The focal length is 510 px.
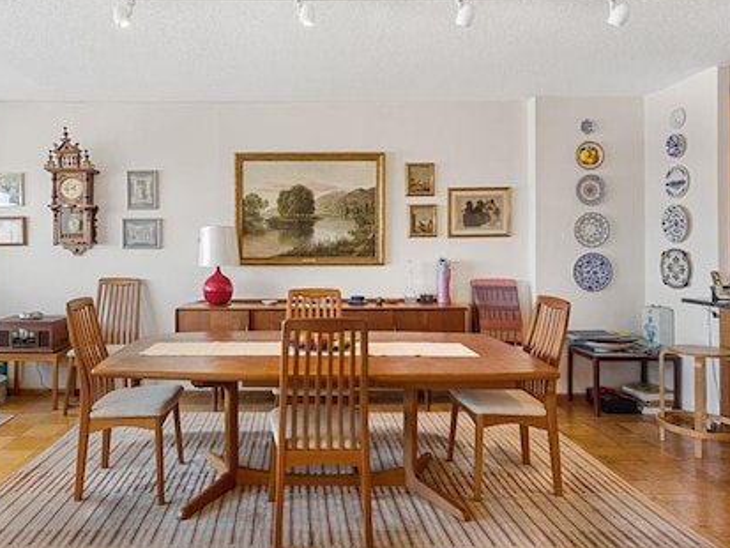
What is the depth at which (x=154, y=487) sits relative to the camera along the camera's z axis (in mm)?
2749

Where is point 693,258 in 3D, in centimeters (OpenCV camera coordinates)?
(250, -14, 437)

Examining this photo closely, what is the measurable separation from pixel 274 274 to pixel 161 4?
2.58 m

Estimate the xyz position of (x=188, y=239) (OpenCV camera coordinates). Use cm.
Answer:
(-164, -32, 448)

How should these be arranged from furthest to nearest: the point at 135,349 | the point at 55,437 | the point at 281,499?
the point at 55,437 > the point at 135,349 > the point at 281,499

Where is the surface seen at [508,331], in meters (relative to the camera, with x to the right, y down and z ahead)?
(1.19, 0.48, 4.69)

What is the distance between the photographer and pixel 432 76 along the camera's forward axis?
3.99 m

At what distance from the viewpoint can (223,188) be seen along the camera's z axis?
450cm

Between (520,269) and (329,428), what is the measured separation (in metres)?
3.14

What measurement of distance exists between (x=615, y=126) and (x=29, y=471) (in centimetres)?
529

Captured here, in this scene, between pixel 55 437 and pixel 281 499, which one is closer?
pixel 281 499

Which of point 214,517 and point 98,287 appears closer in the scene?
point 214,517

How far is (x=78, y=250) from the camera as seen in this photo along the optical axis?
4.29 m

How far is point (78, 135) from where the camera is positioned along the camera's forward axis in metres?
4.24

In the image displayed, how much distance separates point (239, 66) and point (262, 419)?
267cm

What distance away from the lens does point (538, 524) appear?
2.66 m

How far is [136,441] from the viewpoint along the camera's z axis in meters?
3.40

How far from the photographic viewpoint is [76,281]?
434 cm

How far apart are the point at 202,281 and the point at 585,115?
12.4ft

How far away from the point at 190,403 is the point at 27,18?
312cm

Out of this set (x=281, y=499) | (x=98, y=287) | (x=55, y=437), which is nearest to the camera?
(x=281, y=499)

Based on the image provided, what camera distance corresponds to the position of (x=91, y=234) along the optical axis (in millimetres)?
4276

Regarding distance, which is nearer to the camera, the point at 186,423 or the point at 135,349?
the point at 135,349
